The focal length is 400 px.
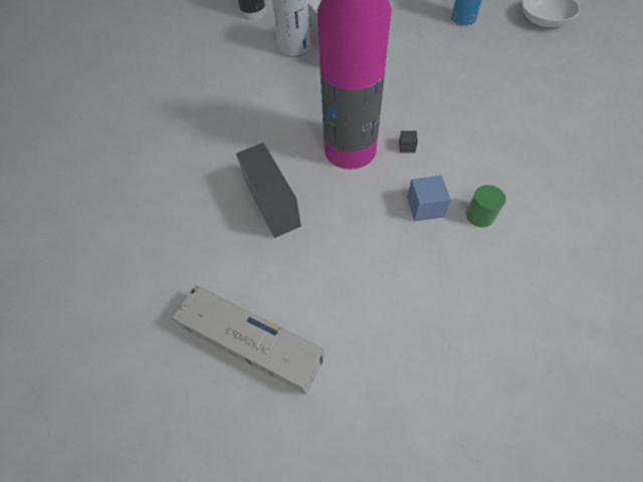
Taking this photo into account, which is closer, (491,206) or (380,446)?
(380,446)

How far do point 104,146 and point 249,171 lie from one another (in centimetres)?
31.8

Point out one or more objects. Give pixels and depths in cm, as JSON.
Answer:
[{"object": "box", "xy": [250, 338], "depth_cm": 46.8}, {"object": "cylinder", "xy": [485, 206], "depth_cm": 54.1}, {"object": "block", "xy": [428, 198], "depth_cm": 55.3}]

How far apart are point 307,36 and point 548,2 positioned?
52.0 centimetres

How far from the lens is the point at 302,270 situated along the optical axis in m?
0.555

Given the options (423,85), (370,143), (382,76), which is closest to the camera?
(382,76)

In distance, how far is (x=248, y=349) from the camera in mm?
461

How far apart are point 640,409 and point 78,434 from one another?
0.643 meters

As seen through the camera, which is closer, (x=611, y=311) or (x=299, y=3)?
(x=611, y=311)

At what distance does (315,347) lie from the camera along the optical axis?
459 millimetres

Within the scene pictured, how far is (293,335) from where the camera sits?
0.467m

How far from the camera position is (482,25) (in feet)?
2.716

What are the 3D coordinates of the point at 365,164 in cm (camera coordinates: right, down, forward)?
(7.1, -12.5, 64.3)

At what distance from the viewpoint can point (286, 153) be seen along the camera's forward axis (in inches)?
26.34

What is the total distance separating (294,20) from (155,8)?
15.84 inches

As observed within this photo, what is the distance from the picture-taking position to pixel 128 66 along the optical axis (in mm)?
809

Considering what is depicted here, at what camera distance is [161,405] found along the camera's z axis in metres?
0.472

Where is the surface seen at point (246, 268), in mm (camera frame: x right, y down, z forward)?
(-106, 39, 560)
